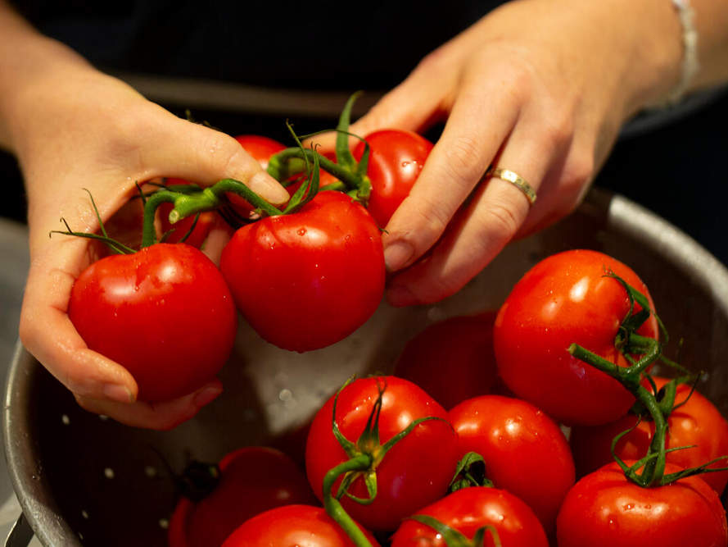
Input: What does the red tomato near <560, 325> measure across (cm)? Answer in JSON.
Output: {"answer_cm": 6.4}
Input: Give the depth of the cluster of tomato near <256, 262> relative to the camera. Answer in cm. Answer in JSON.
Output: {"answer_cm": 40.2}
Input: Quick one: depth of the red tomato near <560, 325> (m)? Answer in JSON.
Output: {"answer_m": 0.423}
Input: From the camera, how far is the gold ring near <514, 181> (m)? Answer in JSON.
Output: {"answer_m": 0.458}
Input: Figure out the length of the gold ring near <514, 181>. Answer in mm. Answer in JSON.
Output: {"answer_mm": 21}
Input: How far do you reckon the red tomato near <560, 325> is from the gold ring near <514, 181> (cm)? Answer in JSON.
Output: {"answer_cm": 6.7}
